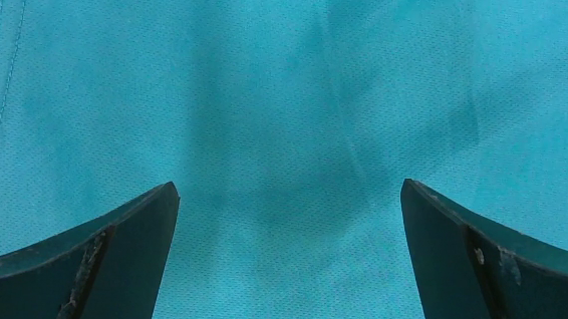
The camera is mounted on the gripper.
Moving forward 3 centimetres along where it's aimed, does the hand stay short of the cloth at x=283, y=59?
yes
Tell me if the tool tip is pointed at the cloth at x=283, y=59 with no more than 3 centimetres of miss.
yes
